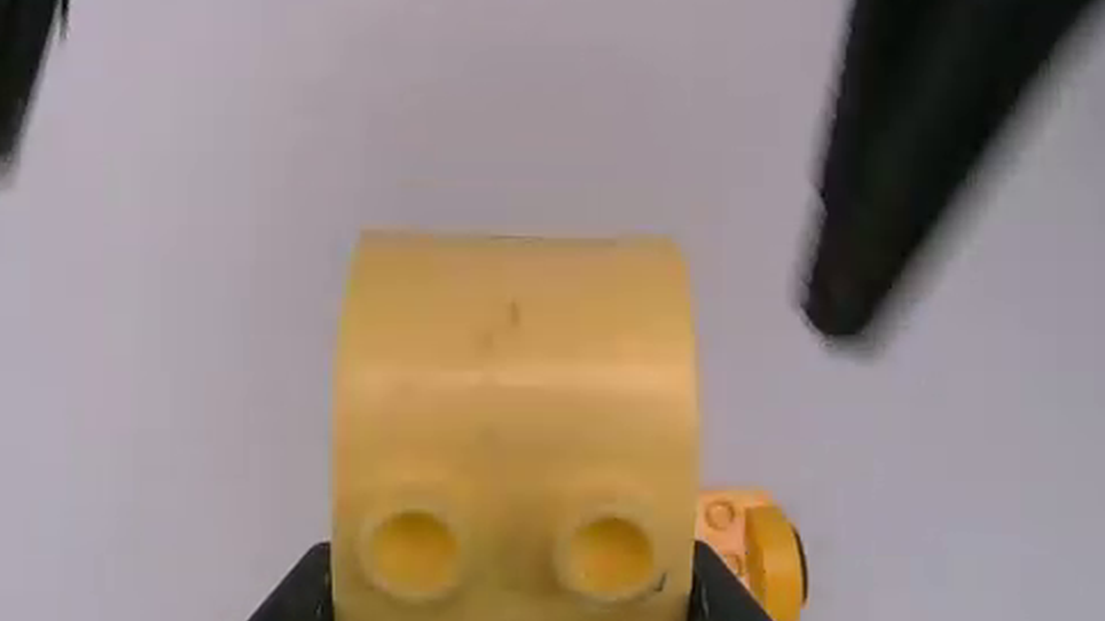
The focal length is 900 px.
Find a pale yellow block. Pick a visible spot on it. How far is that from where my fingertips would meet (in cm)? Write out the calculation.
Where the fingertips would meet: at (494, 594), depth ≈ 9.5 cm
Pale yellow block: at (519, 415), depth ≈ 7.6 cm
Forward = object depth − fingertip depth = 7.6 − 9.5 = -1.9 cm
Right of the fingertips ≈ 0.2 cm
Down from the fingertips ≈ -2.2 cm
Total distance = √(forward² + right² + down²) = √((-1.9)² + 0.2² + (-2.2)²) = 2.9 cm
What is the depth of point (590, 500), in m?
0.08
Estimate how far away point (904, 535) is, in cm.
30.0
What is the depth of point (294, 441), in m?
0.32
